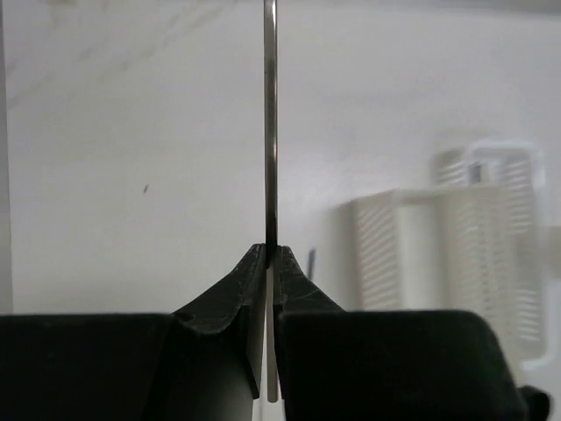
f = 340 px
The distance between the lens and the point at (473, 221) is 14.9 in.
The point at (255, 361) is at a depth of 3.8 in.
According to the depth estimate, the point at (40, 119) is 13.9 in from the camera.
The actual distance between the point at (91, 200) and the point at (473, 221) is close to 16.4 in.
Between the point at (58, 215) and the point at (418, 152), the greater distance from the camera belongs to the point at (418, 152).
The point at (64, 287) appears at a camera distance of 13.8 in.
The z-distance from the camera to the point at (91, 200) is 14.1 in.
